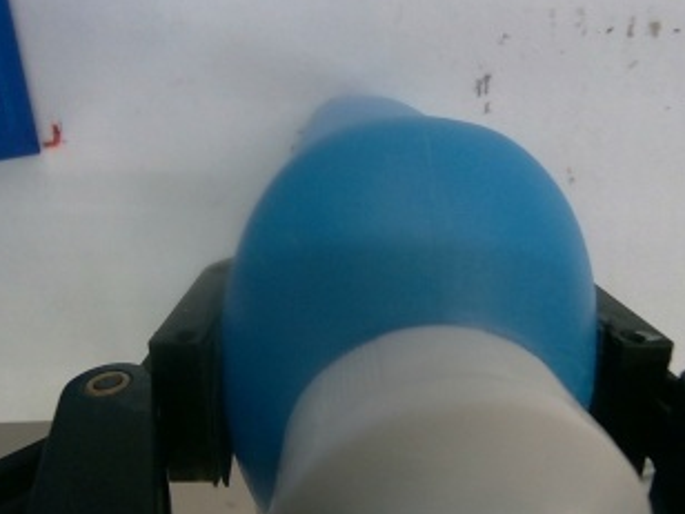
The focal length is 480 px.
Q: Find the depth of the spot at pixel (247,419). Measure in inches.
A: Approximately 3.0 in.
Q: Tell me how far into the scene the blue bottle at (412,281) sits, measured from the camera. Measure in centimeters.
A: Somewhere near 7.0 cm.
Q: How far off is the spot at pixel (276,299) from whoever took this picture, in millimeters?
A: Around 75 mm.
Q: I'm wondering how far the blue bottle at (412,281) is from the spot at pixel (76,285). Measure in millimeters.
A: I'd say 213 mm.
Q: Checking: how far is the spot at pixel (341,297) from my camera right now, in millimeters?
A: The depth is 71 mm.
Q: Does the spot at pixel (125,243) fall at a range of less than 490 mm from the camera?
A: Yep.
